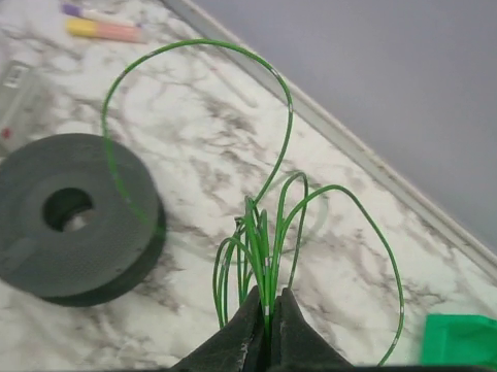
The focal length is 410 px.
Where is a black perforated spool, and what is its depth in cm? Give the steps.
Pixel: (57, 233)
Endpoints: (39, 296), (102, 140)
Size in pixels = sqrt((102 - 39)**2 + (296 - 140)**2) = 168 px
True size ~ 19.4 cm
Distance from the camera = focal length * true size / size in pixels = 410 * 19.4 / 168 = 47.3 cm
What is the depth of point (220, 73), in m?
0.62
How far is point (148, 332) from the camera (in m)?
0.48
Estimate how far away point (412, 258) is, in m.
0.56
